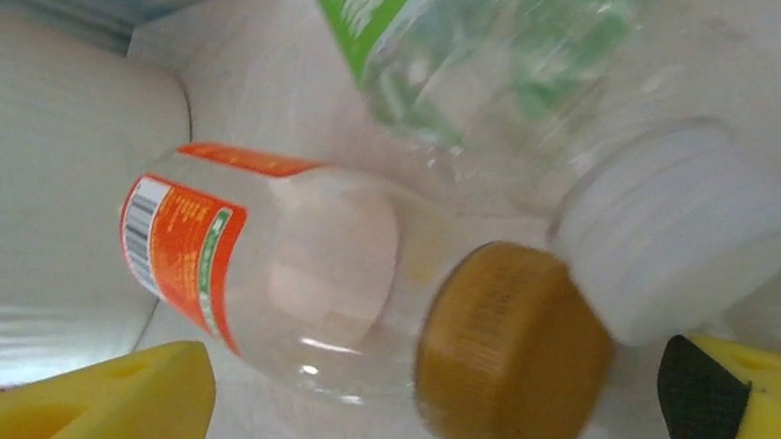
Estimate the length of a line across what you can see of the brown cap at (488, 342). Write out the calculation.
True size ≈ 3.3 cm
Edge pixels: (431, 311), (595, 401)
Size in pixels = √((595 − 431)² + (401 − 311)²) = 187 px
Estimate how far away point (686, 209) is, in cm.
6.9
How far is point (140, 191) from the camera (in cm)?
16.8
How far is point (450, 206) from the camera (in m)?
0.158
